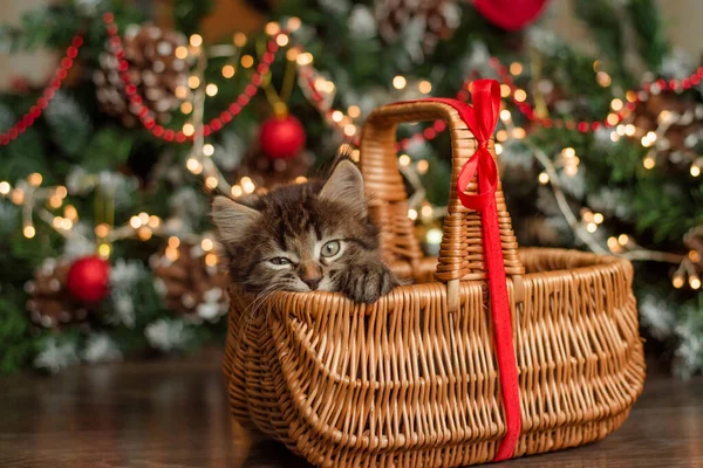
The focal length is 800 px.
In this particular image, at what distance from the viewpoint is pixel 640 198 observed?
1.93 m

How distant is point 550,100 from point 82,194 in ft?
4.43

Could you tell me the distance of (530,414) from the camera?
1.30 metres

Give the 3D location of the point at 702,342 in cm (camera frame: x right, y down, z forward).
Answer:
(80, 25, 183)

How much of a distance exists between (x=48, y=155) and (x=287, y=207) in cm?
134

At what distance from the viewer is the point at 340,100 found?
7.65ft

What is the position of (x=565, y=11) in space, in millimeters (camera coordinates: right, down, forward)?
(782, -817, 2945)

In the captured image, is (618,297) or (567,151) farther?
(567,151)

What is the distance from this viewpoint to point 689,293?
1934 mm

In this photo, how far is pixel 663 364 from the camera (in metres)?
1.98

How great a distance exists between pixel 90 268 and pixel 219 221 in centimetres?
83

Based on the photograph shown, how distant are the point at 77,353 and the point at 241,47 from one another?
38.8 inches

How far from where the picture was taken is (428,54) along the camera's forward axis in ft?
7.97

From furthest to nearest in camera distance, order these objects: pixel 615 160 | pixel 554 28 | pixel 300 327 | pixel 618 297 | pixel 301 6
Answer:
pixel 554 28 → pixel 301 6 → pixel 615 160 → pixel 618 297 → pixel 300 327

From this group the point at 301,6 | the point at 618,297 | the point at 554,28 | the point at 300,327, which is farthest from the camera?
the point at 554,28

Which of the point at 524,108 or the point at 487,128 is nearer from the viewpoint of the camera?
the point at 487,128

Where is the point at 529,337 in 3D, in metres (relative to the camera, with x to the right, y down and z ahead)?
(0.29, 0.17, 1.30)

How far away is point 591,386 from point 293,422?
1.68ft

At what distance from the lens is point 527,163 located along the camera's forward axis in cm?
209

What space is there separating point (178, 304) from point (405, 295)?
3.70 ft

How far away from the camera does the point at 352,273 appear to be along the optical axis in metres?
1.21

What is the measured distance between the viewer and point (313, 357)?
3.83ft
